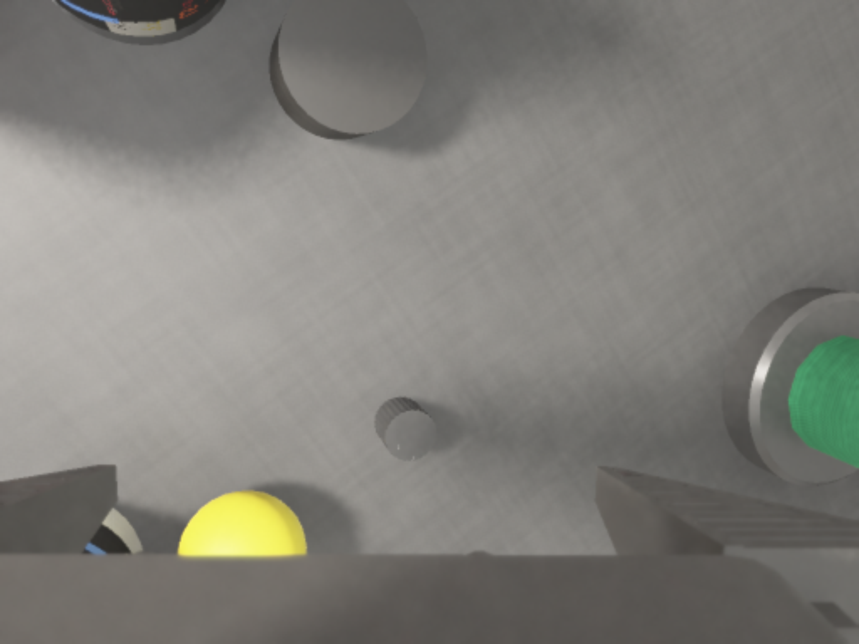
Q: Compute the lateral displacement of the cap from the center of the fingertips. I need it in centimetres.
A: right 0.7cm
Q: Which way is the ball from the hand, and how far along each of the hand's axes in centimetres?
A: left 4.5cm, down 5.0cm and forward 9.1cm
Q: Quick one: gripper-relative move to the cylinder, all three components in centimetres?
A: left 0.9cm, up 9.4cm and forward 9.9cm
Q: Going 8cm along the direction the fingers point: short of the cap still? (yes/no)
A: yes
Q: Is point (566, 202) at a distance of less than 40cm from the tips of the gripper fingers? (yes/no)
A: yes
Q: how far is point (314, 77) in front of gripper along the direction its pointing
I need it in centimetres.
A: 9.6cm
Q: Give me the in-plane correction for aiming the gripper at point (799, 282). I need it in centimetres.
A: right 18.6cm and up 1.9cm
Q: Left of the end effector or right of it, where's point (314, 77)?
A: left
